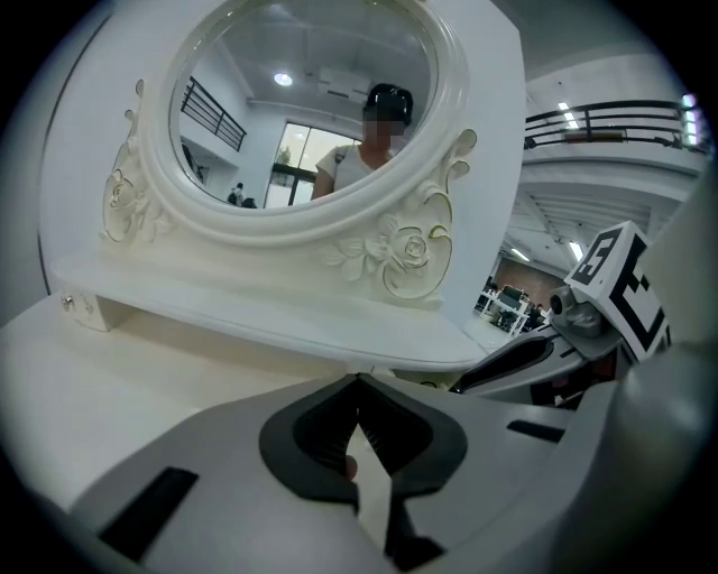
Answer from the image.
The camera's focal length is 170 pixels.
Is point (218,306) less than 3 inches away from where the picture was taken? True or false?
false
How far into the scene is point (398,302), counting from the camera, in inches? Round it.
11
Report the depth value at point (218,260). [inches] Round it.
8
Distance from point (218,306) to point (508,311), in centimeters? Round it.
481
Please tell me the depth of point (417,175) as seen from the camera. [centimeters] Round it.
20
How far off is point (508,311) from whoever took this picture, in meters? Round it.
3.17
